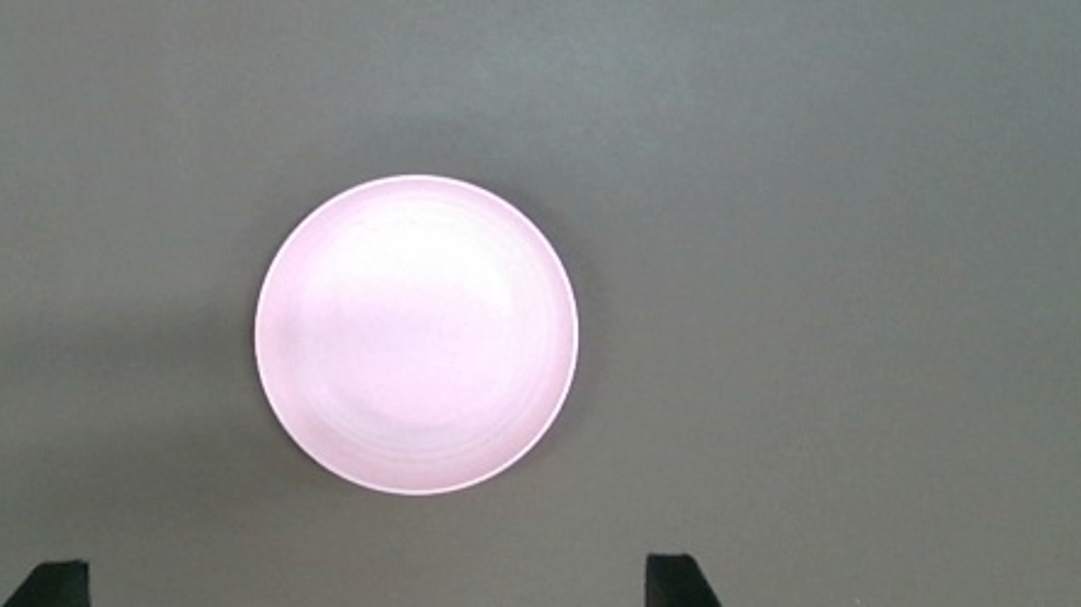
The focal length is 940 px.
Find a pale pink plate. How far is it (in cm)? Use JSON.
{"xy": [419, 331], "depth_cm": 59.2}
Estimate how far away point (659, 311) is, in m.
0.598
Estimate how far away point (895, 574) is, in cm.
61.1
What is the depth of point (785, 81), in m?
0.591
